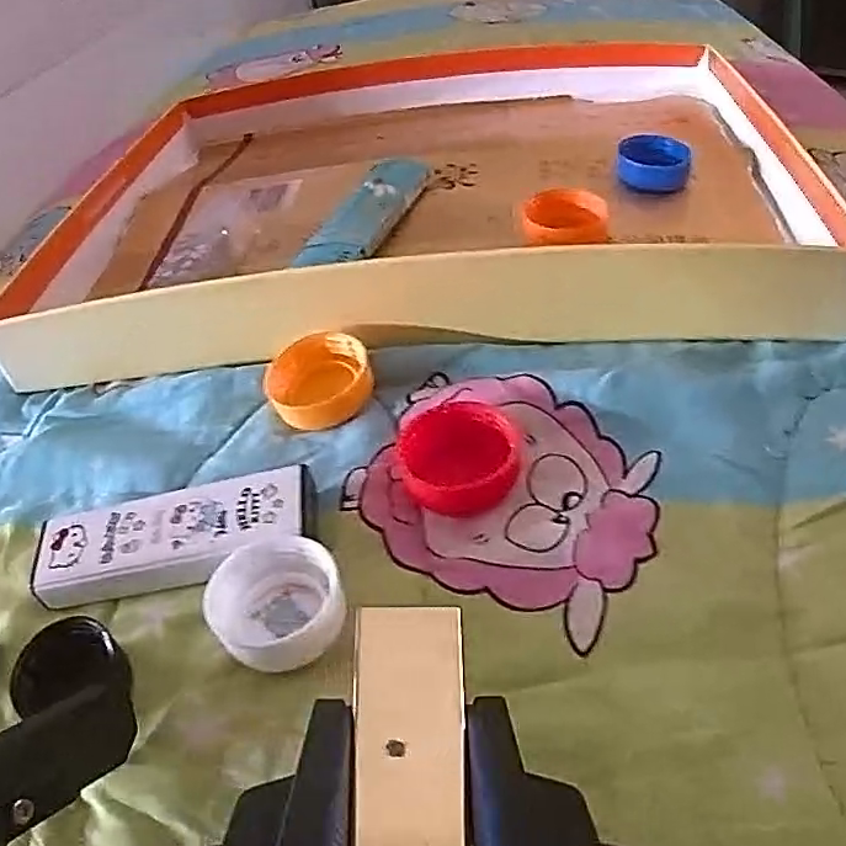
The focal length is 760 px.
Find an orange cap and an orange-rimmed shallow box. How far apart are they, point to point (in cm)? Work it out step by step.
Orange cap: pixel (322, 379), depth ≈ 22.0 cm
Orange-rimmed shallow box: pixel (110, 307), depth ≈ 22.1 cm
Difference in the image plane ≈ 7.5 cm
Depth difference = 22.1 - 22.0 = 0.1 cm
Straight-line distance = √(difference in the image plane² + depth difference²) = √(7.5² + 0.1²) = 7.5 cm
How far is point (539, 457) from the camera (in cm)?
19.0
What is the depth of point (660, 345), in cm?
21.1
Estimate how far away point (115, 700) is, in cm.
14.8
